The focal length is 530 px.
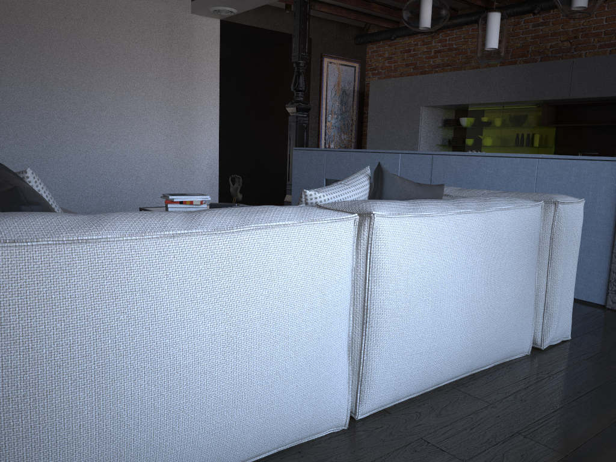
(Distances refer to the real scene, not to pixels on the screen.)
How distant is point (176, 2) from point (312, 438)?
6.10 m

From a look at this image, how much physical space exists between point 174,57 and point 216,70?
0.59 metres

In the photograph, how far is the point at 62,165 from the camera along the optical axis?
5.85m

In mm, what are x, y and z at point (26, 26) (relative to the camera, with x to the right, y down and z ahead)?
(-2874, -2124, 5439)

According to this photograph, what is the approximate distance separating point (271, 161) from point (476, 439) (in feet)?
24.4

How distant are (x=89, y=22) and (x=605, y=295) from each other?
18.4 feet

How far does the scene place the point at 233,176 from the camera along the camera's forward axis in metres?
3.81

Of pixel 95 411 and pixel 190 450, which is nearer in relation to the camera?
pixel 95 411

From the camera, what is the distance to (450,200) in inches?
77.9

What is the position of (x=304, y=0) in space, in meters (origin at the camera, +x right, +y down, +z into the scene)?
(-0.04, -2.28, 5.21)

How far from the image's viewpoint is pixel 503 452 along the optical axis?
1.50 metres

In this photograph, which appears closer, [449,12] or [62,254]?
[62,254]

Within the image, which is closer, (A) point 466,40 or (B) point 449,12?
(B) point 449,12

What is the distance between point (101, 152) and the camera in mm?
6085

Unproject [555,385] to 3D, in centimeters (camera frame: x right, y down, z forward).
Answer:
(91, 55, 196)

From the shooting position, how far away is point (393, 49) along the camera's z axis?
26.1 ft

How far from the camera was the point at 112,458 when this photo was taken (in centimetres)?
111

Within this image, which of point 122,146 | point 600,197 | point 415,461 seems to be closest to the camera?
point 415,461

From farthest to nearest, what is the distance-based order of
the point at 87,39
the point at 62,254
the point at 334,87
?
1. the point at 334,87
2. the point at 87,39
3. the point at 62,254

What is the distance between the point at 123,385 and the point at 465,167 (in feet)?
9.98

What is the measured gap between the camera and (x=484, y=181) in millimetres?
3544

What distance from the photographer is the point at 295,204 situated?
5174 mm

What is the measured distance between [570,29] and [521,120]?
1112 millimetres
